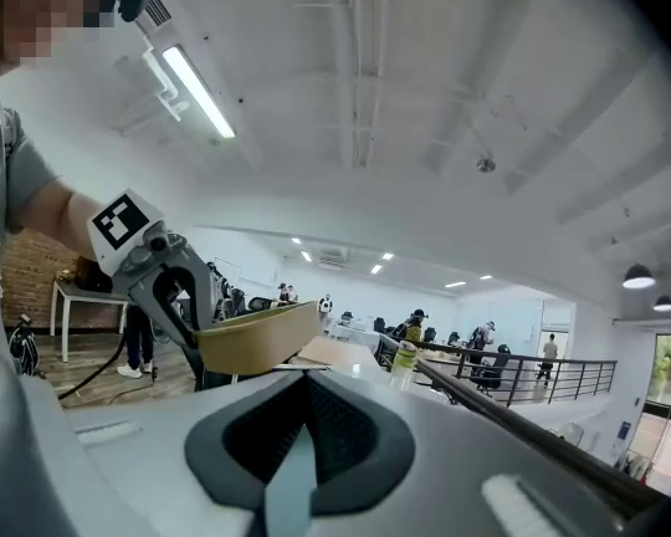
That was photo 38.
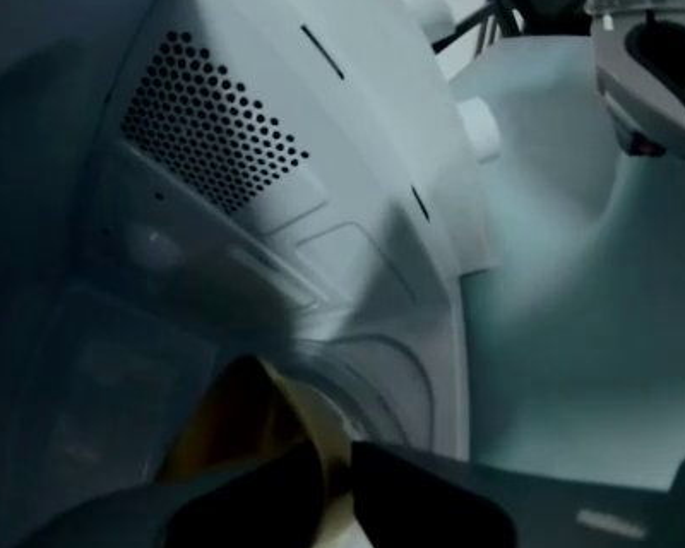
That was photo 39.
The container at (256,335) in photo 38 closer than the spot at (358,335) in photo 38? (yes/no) yes
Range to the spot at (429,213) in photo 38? 2.67 meters
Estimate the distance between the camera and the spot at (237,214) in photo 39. 0.11 meters
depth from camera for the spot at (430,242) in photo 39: 0.14 meters
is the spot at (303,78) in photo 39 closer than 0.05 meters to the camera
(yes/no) no
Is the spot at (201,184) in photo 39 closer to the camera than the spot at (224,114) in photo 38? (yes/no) yes
